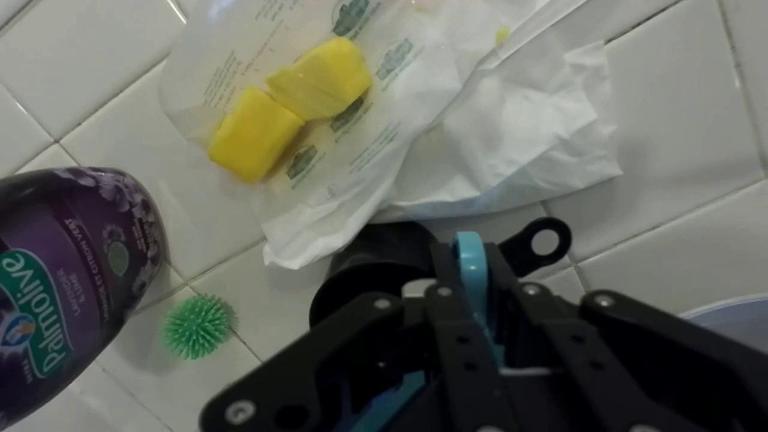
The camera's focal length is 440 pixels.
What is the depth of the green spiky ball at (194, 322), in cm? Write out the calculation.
True span: about 3.8 cm
Endpoints: (177, 303), (217, 347)
Span in the image = sqrt((217 - 177)^2 + (347 - 303)^2) = 59 px
Depth = focal length * true span / span in the image = 440 * 3.8 / 59 = 28.3 cm
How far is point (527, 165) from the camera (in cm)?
22.8
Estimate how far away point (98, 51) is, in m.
0.24
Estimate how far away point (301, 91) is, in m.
0.21
